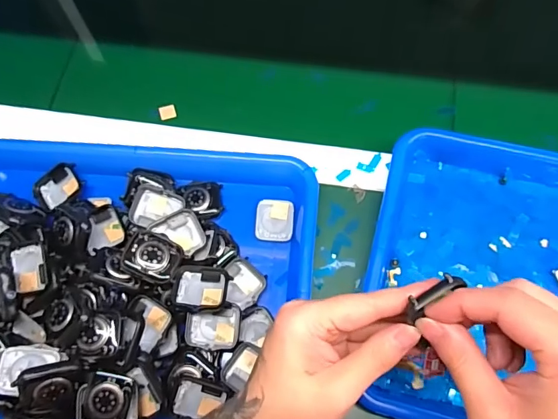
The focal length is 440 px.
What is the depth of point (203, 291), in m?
0.341
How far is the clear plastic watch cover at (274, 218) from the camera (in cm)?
39.1
